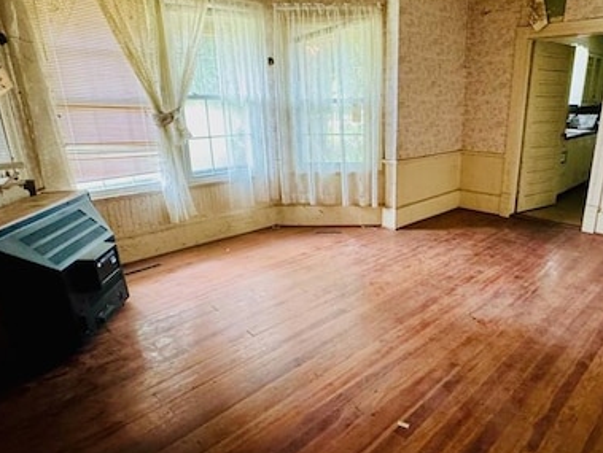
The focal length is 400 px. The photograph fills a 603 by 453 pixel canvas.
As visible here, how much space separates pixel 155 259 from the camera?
12.6 feet

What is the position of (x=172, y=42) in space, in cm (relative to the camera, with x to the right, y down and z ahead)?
(-101, -153, 356)

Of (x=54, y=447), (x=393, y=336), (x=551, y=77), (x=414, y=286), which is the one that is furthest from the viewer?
(x=551, y=77)

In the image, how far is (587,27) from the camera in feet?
11.1

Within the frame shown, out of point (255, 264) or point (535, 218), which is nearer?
point (255, 264)

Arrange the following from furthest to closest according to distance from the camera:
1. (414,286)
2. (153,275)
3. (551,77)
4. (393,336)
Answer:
1. (551,77)
2. (153,275)
3. (414,286)
4. (393,336)

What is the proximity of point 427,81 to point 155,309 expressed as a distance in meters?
3.32

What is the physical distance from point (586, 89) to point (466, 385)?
20.3 feet

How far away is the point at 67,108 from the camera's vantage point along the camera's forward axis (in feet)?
10.8

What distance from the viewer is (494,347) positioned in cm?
213

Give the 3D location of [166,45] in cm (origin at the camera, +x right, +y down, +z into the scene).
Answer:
(-105, -149, 354)

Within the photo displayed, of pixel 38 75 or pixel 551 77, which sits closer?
pixel 38 75

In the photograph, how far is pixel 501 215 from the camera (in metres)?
4.46

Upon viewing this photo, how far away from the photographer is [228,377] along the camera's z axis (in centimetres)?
216

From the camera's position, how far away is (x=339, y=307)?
2725 mm

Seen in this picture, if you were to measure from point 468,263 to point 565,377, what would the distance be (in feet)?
4.95

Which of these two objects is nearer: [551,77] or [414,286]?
[414,286]

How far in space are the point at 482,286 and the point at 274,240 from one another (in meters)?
2.09

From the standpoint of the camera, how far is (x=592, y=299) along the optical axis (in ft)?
8.20

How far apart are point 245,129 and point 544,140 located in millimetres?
3444

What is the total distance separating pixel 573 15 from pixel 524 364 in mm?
3518

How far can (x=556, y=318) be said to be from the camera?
233cm

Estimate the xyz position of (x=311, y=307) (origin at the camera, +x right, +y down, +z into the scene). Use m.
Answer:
(0.10, 0.55, 2.76)
